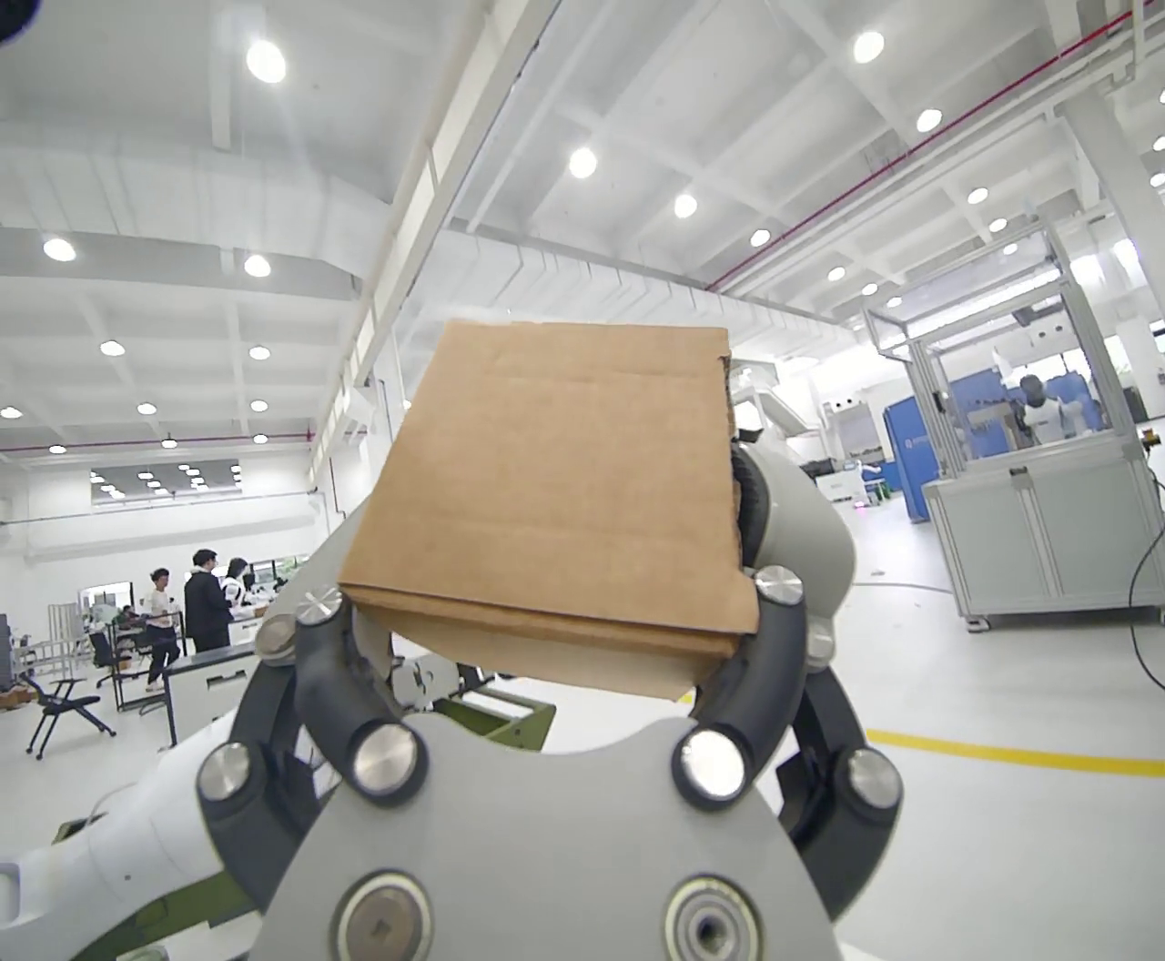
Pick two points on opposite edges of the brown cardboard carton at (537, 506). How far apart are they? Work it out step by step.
True size ≈ 7.6 cm
Edge pixels: (369, 500), (734, 514)
Size in the image = √((734 − 369)² + (514 − 500)²) = 365 px
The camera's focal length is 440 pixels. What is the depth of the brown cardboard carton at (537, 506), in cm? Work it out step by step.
Depth = focal length × true size / size in the image = 440 × 7.6 / 365 = 9.2 cm
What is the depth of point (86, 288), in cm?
451.2
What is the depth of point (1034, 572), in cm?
208.2
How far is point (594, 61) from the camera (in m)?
3.990
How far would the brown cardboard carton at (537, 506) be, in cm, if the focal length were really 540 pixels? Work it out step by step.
Depth = focal length × true size / size in the image = 540 × 7.6 / 365 = 11.2 cm
